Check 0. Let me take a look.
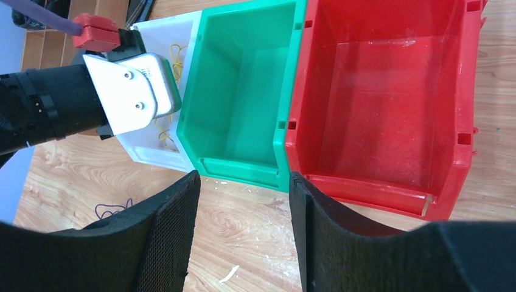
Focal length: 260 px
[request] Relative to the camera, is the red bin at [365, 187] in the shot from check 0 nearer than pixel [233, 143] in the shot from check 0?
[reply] Yes.
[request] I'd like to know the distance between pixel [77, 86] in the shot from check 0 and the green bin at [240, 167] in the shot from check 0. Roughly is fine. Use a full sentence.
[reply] Pixel [77, 86] in the shot from check 0 and the green bin at [240, 167] in the shot from check 0 are 16 centimeters apart.
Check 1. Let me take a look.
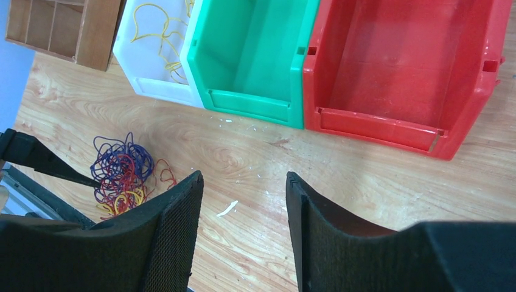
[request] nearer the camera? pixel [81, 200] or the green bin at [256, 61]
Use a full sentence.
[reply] In the comparison between pixel [81, 200] and the green bin at [256, 61], the closer to the camera is the green bin at [256, 61].
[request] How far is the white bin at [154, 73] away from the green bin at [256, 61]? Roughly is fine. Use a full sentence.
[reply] The distance from the white bin at [154, 73] to the green bin at [256, 61] is 15 centimeters.
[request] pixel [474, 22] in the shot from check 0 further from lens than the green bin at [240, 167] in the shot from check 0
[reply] No.
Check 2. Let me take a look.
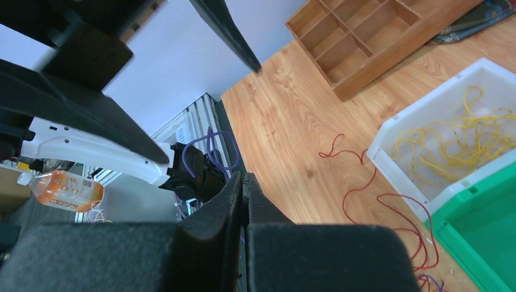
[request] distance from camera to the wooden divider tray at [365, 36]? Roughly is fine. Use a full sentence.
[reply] From where the picture was taken, the wooden divider tray at [365, 36] is about 50 centimeters away.
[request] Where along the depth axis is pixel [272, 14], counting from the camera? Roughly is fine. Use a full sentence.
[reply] From the lens, pixel [272, 14] is about 63 centimeters away.
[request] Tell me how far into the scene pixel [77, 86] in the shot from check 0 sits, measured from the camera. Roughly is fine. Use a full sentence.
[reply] From the look of it, pixel [77, 86] in the shot from check 0 is 21 centimeters from the camera.
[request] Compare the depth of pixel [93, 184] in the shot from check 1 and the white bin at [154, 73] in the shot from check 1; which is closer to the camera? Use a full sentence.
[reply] In the depth comparison of pixel [93, 184] in the shot from check 1 and the white bin at [154, 73] in the shot from check 1, the closer one is pixel [93, 184] in the shot from check 1.
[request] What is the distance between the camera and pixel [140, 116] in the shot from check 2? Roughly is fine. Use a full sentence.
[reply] From where the picture was taken, pixel [140, 116] in the shot from check 2 is about 75 centimeters away.
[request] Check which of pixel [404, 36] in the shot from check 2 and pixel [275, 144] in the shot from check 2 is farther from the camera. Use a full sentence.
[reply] Of pixel [404, 36] in the shot from check 2 and pixel [275, 144] in the shot from check 2, the camera is farther from pixel [275, 144] in the shot from check 2.
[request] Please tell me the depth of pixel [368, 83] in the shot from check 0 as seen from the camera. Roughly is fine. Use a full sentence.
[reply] The distance from the camera to pixel [368, 83] in the shot from check 0 is 26 centimeters.
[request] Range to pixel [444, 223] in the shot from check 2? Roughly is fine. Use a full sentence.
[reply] The z-distance from the camera to pixel [444, 223] in the shot from check 2 is 30 centimeters.
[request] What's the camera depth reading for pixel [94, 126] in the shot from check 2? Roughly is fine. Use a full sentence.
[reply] The range from the camera to pixel [94, 126] in the shot from check 2 is 15 centimeters.
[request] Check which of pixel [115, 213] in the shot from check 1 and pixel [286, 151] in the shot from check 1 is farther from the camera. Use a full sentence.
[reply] When pixel [115, 213] in the shot from check 1 and pixel [286, 151] in the shot from check 1 are compared by camera distance, the farther is pixel [115, 213] in the shot from check 1.
